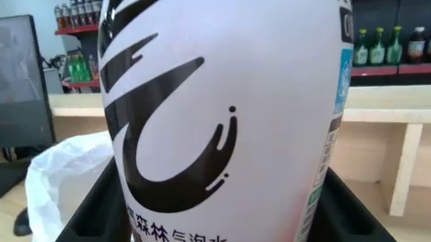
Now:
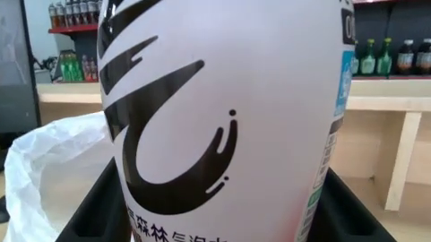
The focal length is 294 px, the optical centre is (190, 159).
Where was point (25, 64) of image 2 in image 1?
[38, 82]
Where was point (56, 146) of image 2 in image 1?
[71, 162]
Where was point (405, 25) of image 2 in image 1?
[415, 12]
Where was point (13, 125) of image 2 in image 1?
[29, 138]
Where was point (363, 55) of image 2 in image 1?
[372, 44]
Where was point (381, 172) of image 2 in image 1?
[386, 177]
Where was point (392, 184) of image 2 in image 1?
[395, 191]
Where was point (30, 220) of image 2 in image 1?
[52, 234]
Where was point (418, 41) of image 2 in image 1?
[429, 28]
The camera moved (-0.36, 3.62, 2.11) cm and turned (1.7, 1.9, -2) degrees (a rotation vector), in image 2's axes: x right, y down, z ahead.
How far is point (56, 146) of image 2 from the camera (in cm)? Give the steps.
In image 1: (71, 162)
Lens distortion: small
Corrected for the turn = (71, 162) rotated by (-1.7, -1.9, 2) degrees = (59, 166)
Disparity in y = 166 - 146 = 20 px
Pixels from centre = 166 - 159 = 7 px
Depth = (focal length × move down - pixels from centre × move ahead) / disparity = (294 × 3.62 - 7 × 2.11) / 20 = (1064.28 - 14.77) / 20 = 1049.51 / 20 = 52.5 cm
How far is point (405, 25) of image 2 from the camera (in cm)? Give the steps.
In image 1: (415, 12)
Lens distortion: small
Corrected for the turn = (415, 12) rotated by (-1.7, -1.9, 2) degrees = (402, 34)
Disparity in y = 34 - 25 = 9 px, too small to triangulate
Depth ≈ 164.5 cm
